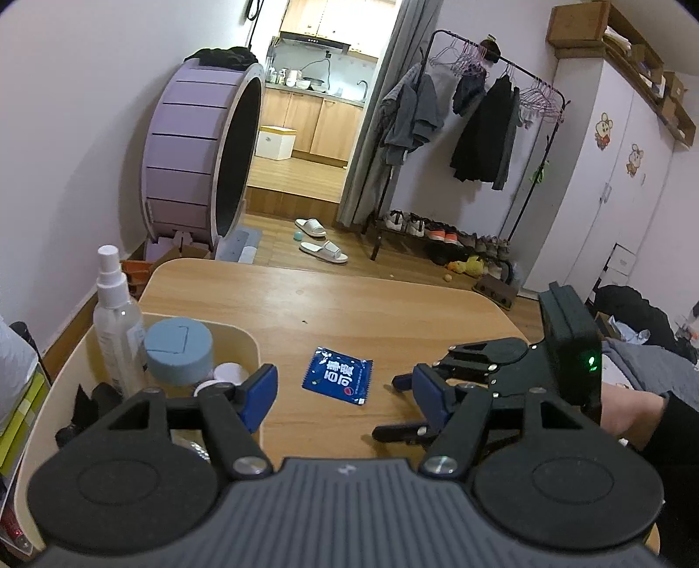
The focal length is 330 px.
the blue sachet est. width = 2.5in.
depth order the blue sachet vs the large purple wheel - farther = The large purple wheel.
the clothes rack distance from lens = 62.5in.
